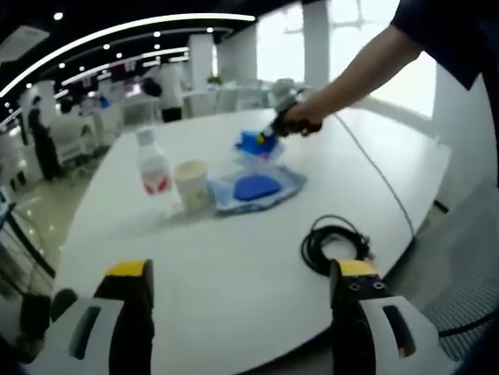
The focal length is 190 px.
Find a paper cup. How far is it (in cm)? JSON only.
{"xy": [192, 184], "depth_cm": 32.6}
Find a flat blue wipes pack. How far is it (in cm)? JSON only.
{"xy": [256, 188], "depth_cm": 40.3}
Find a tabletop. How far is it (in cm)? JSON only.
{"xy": [215, 258], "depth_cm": 27.0}
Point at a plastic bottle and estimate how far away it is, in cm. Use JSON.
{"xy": [154, 165], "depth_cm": 29.2}
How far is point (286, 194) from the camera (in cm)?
39.0
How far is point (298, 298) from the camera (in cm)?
20.5
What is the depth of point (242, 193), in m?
0.391
